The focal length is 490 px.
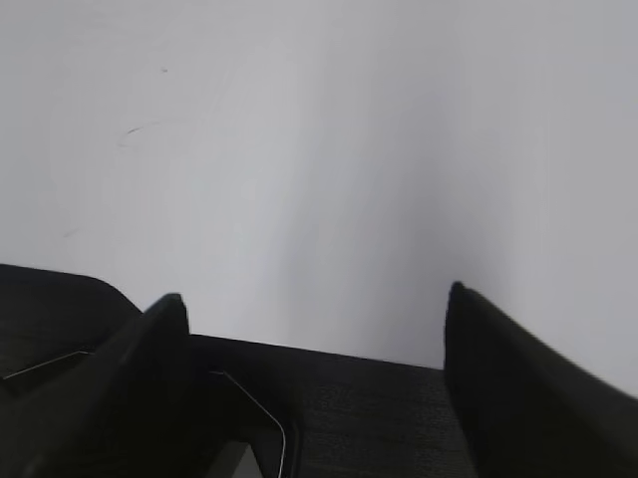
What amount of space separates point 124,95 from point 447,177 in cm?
22.4

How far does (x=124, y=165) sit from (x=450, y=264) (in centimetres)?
22.1

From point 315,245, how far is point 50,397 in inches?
9.42

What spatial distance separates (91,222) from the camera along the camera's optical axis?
31.5 centimetres

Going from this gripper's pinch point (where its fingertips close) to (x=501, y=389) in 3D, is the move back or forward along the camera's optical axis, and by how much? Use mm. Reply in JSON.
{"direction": "back", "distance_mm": 31}

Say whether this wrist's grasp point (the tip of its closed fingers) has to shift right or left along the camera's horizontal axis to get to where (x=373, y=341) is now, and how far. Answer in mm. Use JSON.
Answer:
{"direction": "right", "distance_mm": 33}

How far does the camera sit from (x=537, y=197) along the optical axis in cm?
31.9

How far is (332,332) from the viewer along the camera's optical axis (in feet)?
0.98

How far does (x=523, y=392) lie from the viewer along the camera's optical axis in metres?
0.08

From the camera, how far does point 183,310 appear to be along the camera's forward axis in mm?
117

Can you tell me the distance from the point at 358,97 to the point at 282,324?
15.9 cm

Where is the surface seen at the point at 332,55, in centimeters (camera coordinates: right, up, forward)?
(0.8, 11.5, 34.0)

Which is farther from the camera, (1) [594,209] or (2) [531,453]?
(1) [594,209]

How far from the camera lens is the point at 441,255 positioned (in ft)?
1.02

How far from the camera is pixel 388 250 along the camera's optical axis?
311mm

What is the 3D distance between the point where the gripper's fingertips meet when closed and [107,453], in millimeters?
56

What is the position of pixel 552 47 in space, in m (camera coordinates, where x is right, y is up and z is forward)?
(0.160, 0.120, 0.341)

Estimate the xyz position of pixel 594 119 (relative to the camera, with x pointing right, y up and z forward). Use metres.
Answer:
(0.183, 0.068, 0.330)

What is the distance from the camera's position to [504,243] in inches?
12.29

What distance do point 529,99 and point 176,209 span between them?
0.25 meters

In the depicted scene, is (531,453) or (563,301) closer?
(531,453)

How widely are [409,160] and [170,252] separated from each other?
0.542 ft

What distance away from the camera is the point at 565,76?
337 mm

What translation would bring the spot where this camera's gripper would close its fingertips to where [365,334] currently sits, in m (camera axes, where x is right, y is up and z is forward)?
(0.028, -0.044, 0.179)

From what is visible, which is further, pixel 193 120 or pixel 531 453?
pixel 193 120
